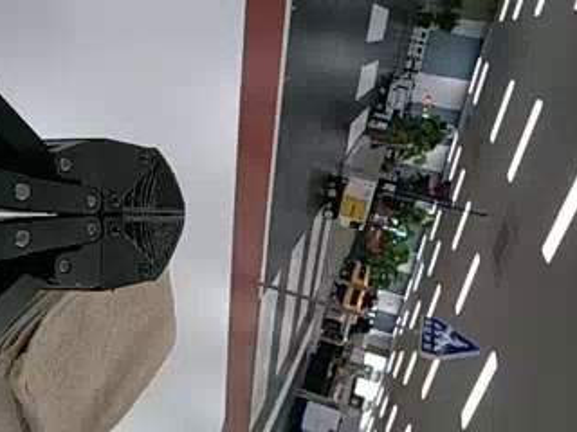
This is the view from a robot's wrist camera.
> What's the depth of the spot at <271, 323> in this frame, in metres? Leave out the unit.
4.80
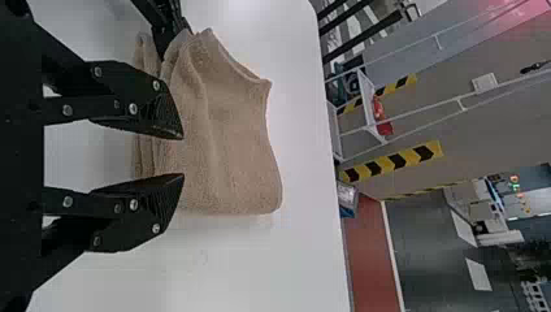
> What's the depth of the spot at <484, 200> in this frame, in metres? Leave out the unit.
6.96
